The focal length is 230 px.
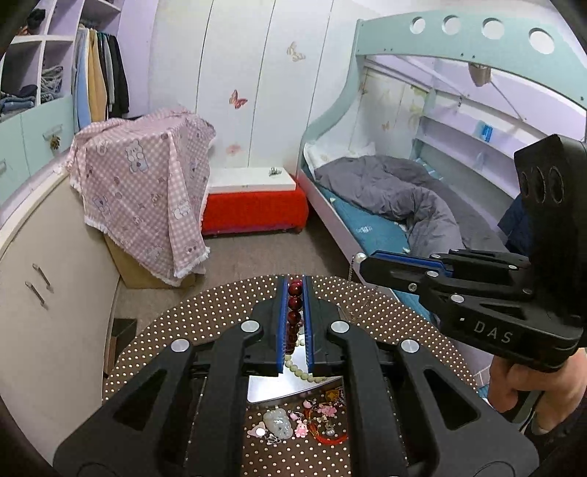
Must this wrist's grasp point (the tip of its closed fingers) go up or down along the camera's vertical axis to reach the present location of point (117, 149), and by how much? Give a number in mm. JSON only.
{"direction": "up", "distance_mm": 324}

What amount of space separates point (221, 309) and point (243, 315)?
0.116ft

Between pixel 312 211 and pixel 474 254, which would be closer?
pixel 474 254

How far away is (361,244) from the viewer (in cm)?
100.8

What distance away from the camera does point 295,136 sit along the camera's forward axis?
62.18 inches

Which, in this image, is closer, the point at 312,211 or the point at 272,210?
the point at 272,210

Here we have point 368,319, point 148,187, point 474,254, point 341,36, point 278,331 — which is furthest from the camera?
point 341,36

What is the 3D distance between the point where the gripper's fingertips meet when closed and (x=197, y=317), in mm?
245

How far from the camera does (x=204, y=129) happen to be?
45.06 inches

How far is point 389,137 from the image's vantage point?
1.793 metres

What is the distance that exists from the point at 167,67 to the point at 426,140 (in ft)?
7.091

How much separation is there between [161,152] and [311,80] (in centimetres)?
116.2

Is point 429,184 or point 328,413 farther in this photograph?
point 429,184

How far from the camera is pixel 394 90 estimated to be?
1.527m

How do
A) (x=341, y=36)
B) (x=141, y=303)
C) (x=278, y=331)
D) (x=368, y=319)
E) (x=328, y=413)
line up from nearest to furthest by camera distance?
(x=278, y=331) < (x=328, y=413) < (x=368, y=319) < (x=141, y=303) < (x=341, y=36)

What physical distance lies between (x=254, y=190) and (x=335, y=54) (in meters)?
1.145

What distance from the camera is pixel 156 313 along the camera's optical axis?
94.3 cm

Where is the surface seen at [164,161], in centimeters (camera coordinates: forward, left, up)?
(71.0, 47.6, 24.0)

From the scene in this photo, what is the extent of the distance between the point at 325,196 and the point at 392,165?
1.929 feet

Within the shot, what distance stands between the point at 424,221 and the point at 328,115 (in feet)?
3.445

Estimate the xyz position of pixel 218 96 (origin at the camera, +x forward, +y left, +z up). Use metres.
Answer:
(1.241, 0.496, 0.844)

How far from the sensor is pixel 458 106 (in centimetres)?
136.0

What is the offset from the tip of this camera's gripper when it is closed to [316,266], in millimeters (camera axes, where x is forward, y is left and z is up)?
(1300, -140, -220)

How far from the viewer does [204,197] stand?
124.6 centimetres

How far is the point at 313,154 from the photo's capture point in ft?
5.069

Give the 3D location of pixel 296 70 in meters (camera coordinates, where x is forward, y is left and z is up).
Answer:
(1.282, -0.012, 1.058)

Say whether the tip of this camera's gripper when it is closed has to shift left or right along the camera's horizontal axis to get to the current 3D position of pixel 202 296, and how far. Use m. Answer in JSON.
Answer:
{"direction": "left", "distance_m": 0.148}
